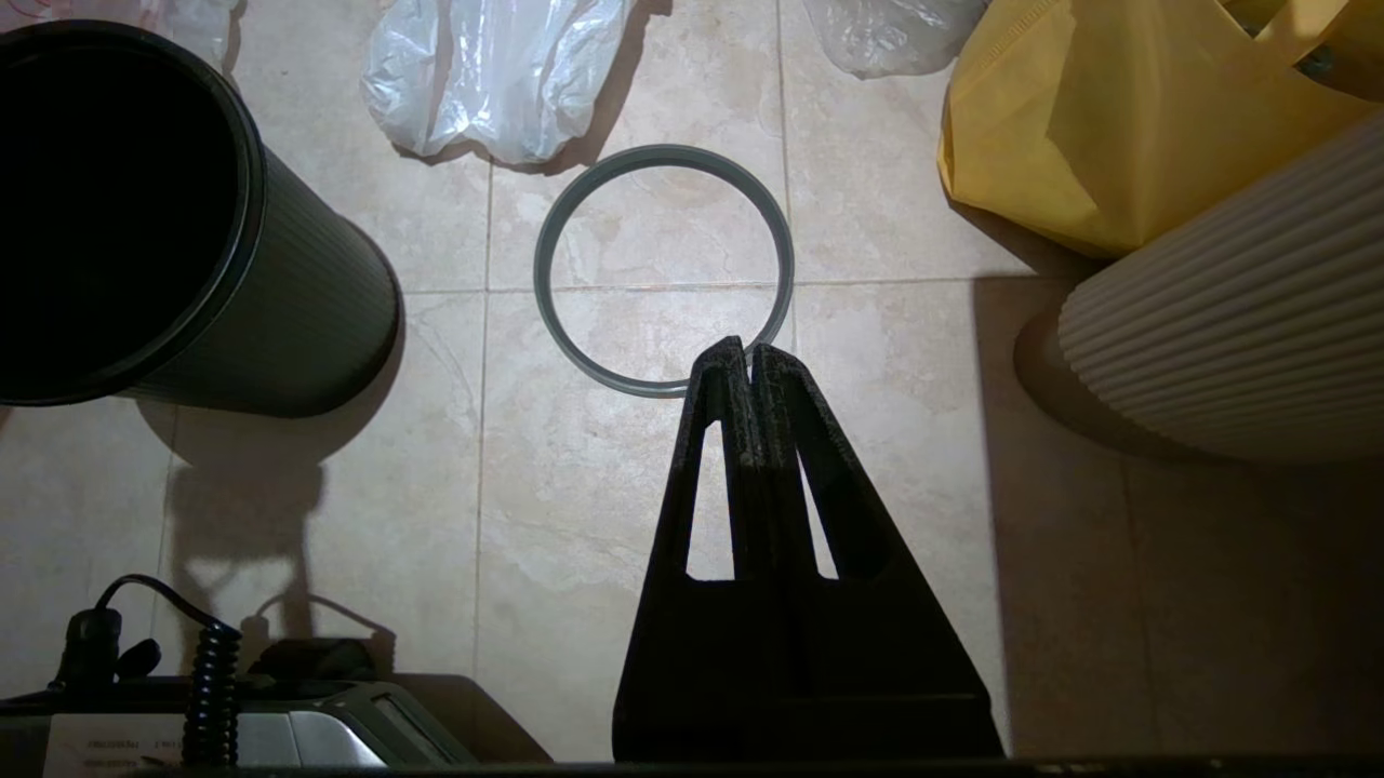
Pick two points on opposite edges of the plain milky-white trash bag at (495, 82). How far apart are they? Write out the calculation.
Physical size: about 23.0 cm
Endpoints: (361, 82), (603, 82)
Size in the image = 603 - 361 = 242 px
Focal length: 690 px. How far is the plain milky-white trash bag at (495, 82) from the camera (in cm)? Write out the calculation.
Depth = focal length * physical size / size in the image = 690 * 23.0 / 242 = 65.6 cm
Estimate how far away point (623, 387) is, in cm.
67.8
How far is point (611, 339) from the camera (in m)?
0.69
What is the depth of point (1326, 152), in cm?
35.0
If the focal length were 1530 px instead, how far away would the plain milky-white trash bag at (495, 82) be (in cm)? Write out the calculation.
Depth = focal length * physical size / size in the image = 1530 * 23.0 / 242 = 145.4 cm
